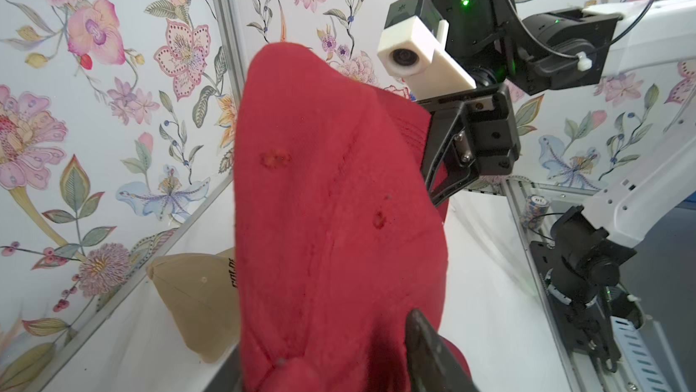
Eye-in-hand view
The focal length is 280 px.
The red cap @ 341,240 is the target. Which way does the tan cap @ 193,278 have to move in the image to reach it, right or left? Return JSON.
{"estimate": "right"}
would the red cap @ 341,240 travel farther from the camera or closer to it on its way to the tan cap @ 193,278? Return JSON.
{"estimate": "farther"}
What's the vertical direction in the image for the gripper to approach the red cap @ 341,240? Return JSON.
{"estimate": "up"}
